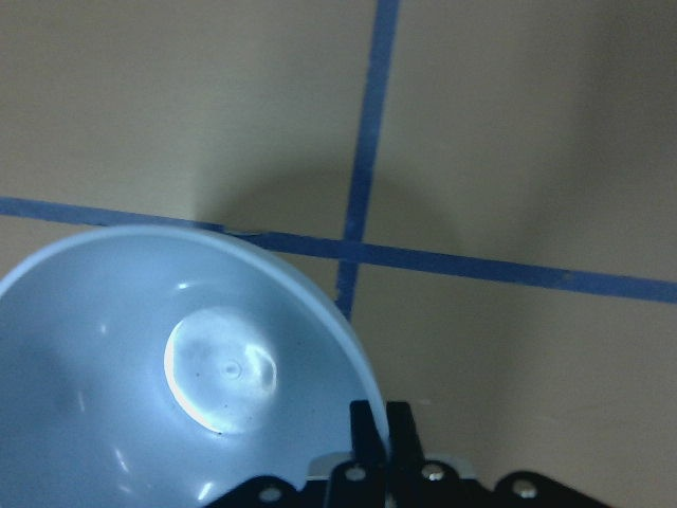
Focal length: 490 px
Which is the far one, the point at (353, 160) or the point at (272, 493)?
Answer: the point at (353, 160)
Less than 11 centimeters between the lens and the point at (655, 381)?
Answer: no
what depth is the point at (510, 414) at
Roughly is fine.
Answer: 25 centimeters
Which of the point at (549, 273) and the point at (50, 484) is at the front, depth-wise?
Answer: the point at (50, 484)
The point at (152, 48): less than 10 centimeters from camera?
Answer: no
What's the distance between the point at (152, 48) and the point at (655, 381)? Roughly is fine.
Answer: 28 centimeters
